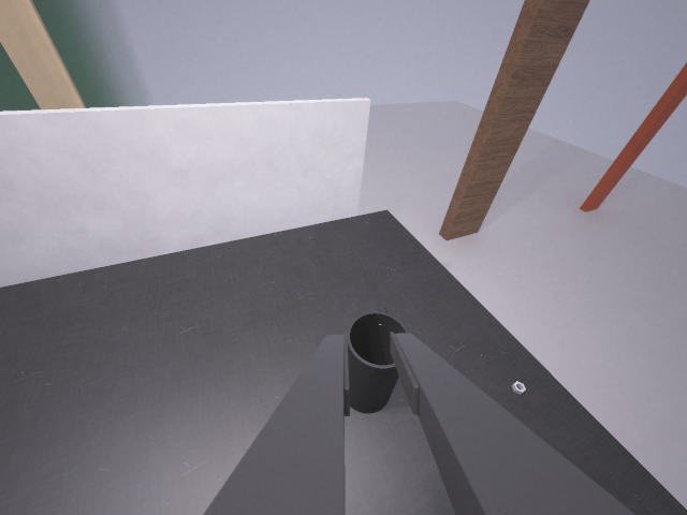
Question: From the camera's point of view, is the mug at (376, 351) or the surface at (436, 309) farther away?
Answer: The surface at (436, 309) sits farther back.

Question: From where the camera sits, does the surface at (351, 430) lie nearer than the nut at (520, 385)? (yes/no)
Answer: yes

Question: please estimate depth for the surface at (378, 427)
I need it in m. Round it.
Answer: 0.33m.

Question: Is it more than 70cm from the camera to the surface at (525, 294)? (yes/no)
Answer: yes

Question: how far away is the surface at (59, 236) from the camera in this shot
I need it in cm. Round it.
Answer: 57cm.

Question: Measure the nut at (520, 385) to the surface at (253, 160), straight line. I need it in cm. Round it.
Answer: Best guess: 65cm.

